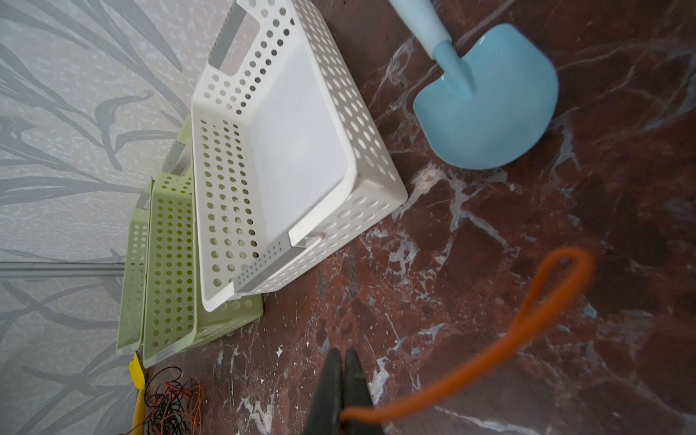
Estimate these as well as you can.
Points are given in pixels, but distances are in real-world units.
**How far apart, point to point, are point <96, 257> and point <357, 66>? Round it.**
About 38 in.

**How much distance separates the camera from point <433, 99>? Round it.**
About 7 in.

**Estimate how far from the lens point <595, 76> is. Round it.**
About 5 in.

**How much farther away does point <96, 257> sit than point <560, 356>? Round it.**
About 25 in.

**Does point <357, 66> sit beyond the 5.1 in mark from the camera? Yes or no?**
Yes.

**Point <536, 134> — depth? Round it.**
About 5 in.

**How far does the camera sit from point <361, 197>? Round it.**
About 6 in.

